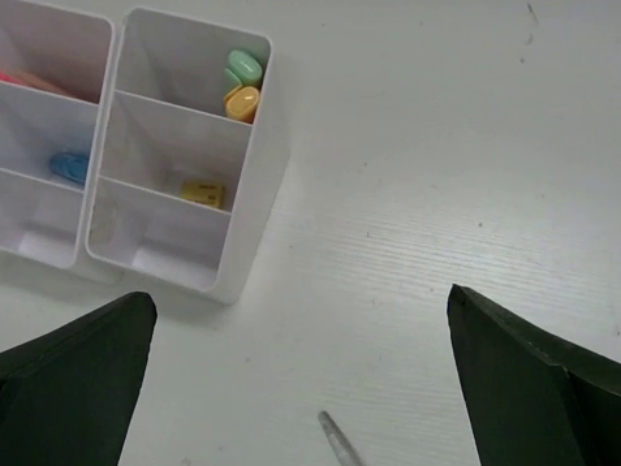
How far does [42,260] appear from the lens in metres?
0.339

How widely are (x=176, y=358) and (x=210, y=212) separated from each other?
128 millimetres

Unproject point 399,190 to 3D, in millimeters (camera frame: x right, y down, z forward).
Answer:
(70, -33, 405)

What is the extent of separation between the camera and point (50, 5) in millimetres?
313

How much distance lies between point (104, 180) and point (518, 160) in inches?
12.09

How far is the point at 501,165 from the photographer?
0.405 metres

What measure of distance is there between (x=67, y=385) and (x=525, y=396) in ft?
0.283

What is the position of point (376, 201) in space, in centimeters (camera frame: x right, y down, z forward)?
(5.2, -2.5, 40.4)

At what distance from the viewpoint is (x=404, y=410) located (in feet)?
1.179

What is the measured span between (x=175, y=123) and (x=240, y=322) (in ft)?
0.496

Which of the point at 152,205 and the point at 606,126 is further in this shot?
the point at 606,126

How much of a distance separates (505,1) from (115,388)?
46.0 centimetres

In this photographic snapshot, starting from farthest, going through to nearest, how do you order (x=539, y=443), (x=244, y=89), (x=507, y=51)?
(x=507, y=51) → (x=244, y=89) → (x=539, y=443)

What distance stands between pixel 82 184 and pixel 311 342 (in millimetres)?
222

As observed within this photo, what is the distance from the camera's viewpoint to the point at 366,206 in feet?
1.323

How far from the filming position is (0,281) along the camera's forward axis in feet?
1.329

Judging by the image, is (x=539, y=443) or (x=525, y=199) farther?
(x=525, y=199)

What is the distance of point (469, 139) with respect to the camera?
16.27 inches

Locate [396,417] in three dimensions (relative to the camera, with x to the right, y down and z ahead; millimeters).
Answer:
(60, 129, 359)

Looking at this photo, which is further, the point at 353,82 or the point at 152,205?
the point at 353,82

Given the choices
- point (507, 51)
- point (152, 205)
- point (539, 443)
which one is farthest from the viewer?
point (507, 51)

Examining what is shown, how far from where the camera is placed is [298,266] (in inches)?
15.48

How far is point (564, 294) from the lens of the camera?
0.374 meters
